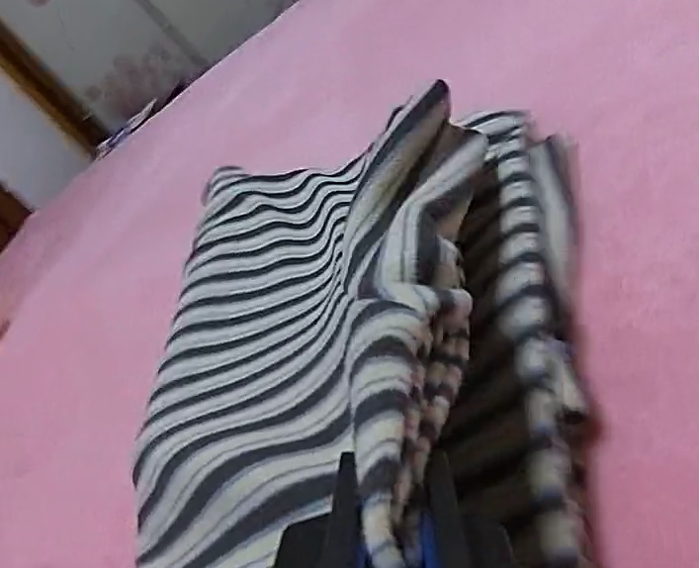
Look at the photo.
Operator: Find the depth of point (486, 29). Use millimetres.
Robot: 480 millimetres.
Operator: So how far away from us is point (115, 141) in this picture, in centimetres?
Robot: 195.5 centimetres.
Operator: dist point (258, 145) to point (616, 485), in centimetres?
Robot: 58.5 centimetres.
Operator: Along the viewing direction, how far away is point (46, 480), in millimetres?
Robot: 479 millimetres.
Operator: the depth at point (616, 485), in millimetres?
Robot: 170 millimetres.
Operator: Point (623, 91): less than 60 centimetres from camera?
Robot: Yes.
